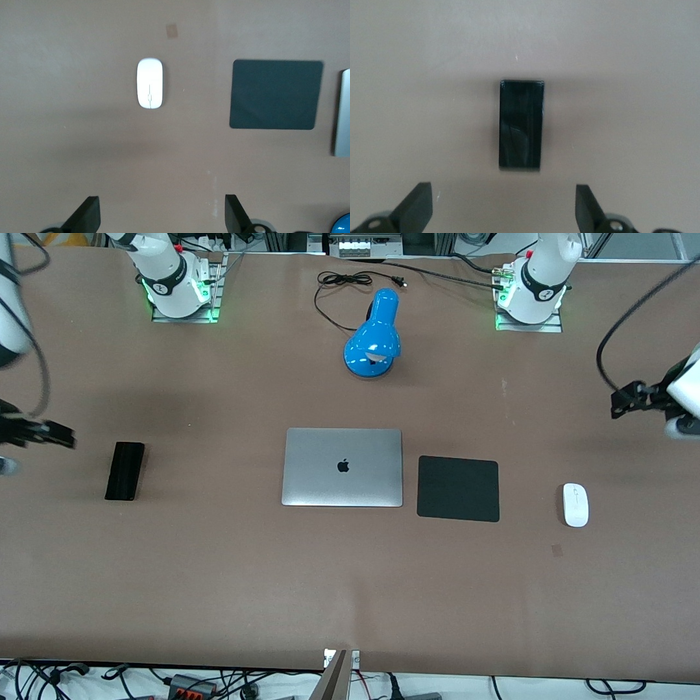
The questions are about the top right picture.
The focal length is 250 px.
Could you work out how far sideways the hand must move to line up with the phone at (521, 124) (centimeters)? Right by 1.1cm.
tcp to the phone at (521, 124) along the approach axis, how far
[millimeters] Around 236mm.
